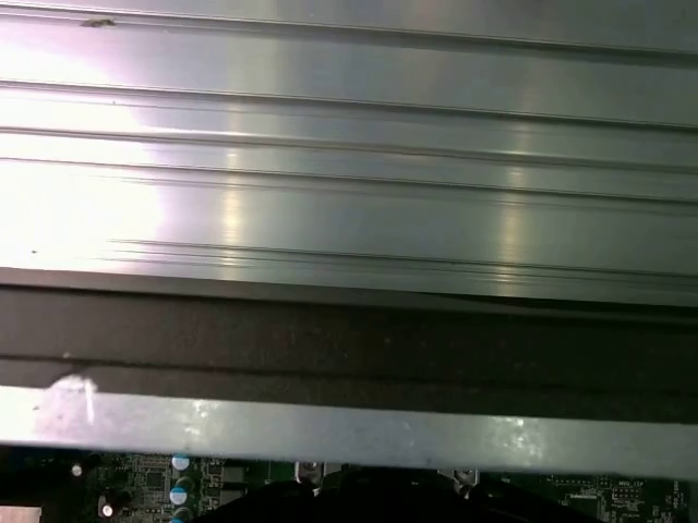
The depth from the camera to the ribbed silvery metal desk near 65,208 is 0.224 m.
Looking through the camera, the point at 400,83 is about 0.223 m away.
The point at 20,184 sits 0.222 m from the camera.
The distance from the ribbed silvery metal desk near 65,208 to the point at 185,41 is 0.107 m.
